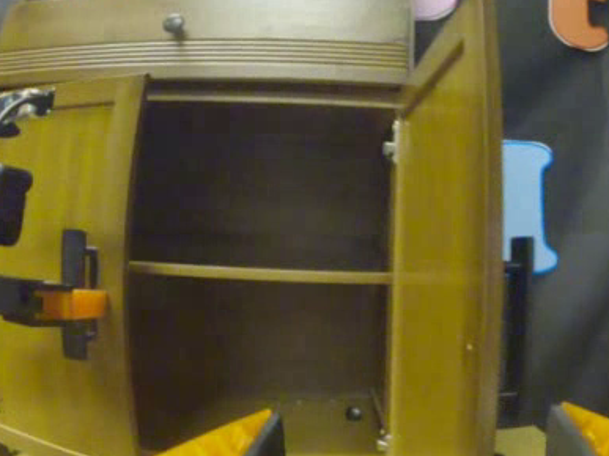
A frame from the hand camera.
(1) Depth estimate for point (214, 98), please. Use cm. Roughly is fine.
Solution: I'd estimate 58 cm.
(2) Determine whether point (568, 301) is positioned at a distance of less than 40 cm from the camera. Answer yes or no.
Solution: no
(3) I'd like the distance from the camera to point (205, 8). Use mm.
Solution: The depth is 578 mm.
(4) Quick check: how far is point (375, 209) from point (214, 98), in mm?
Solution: Straight line: 416 mm.
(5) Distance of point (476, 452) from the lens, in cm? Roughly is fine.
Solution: 28 cm, roughly.
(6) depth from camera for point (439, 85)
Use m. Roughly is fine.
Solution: Somewhere near 0.40 m.
